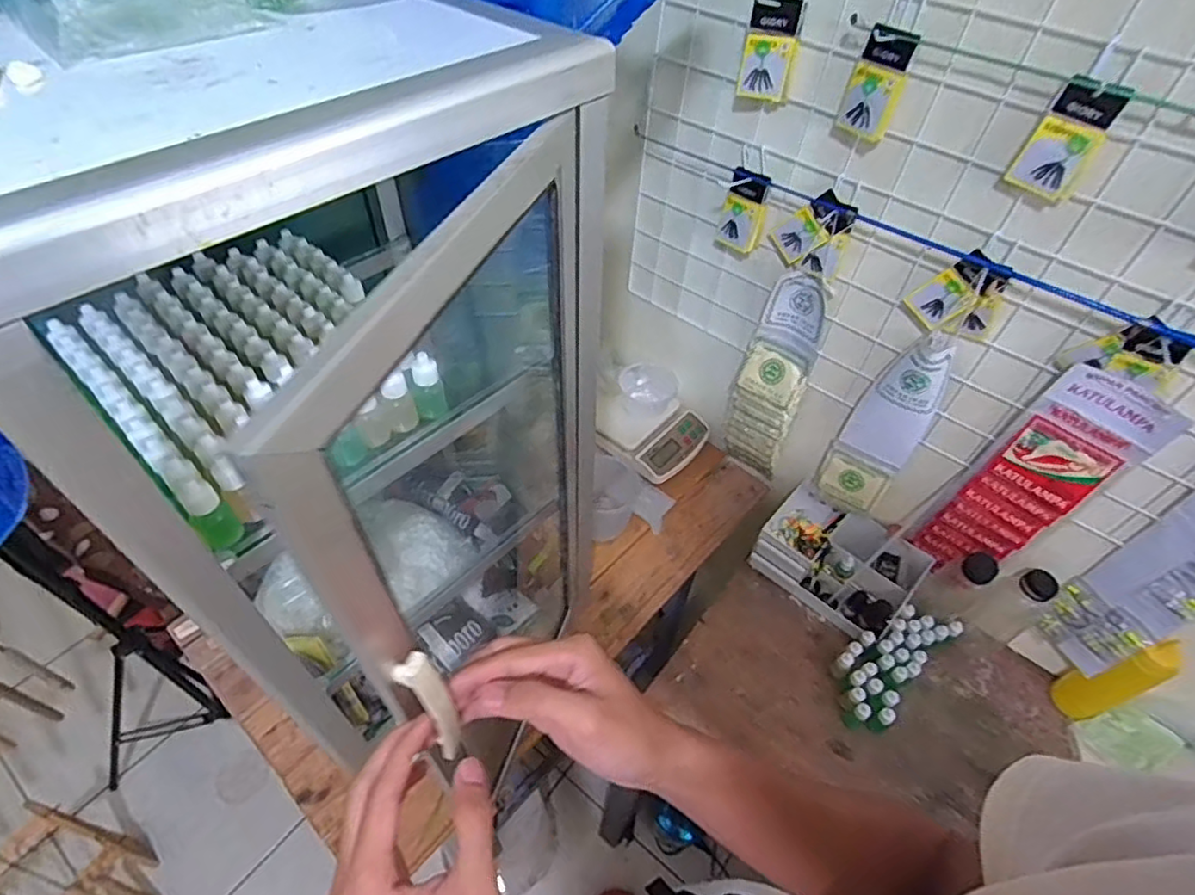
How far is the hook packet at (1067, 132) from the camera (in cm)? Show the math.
Opposite edges: (1110, 84), (1033, 195)
True size ≈ 12.1 cm
Size in pixels = √((1110 - 1033)² + (195 - 84)²) = 135 px
Focal length ≈ 620 px
Depth = focal length × true size / size in pixels = 620 × 12.1 / 135 = 55.6 cm
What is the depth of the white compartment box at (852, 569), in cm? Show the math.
Opposite edges: (771, 517), (904, 607)
True size ≈ 25.6 cm
Size in pixels = √((904 - 771)² + (607 - 517)²) = 161 px
Depth = focal length × true size / size in pixels = 620 × 25.6 / 161 = 98.6 cm
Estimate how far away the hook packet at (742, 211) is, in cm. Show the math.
Opposite edges: (754, 172), (733, 252)
True size ≈ 10.6 cm
Size in pixels = √((754 - 733)² + (252 - 172)²) = 83 px
Depth = focal length × true size / size in pixels = 620 × 10.6 / 83 = 79.2 cm
